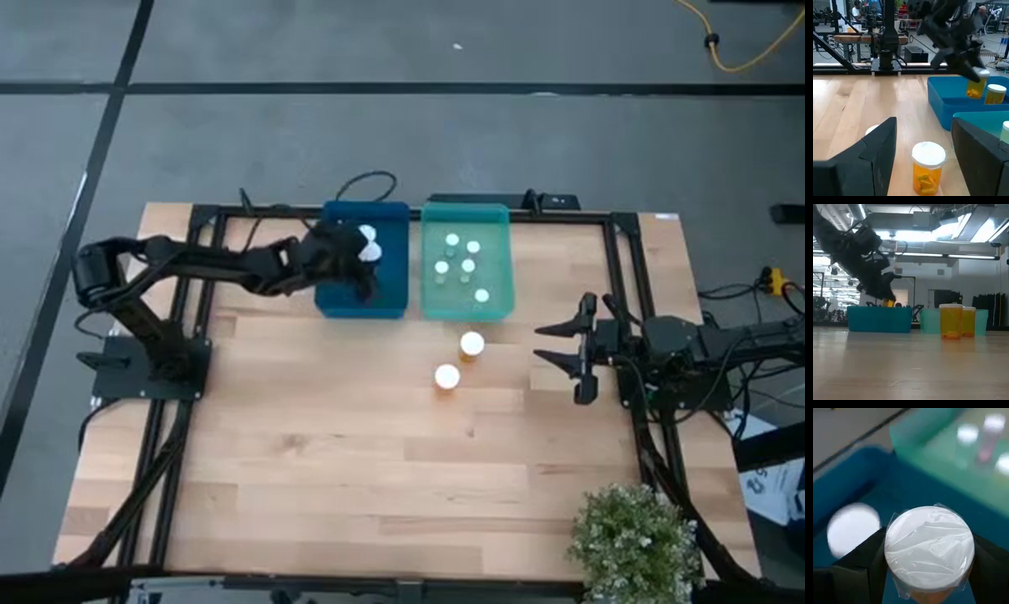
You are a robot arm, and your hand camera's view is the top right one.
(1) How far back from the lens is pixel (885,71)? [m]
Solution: I'd say 0.654 meters.
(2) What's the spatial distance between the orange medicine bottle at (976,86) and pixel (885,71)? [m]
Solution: I'd say 0.351 meters.
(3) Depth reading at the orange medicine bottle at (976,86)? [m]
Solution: Roughly 0.426 meters.
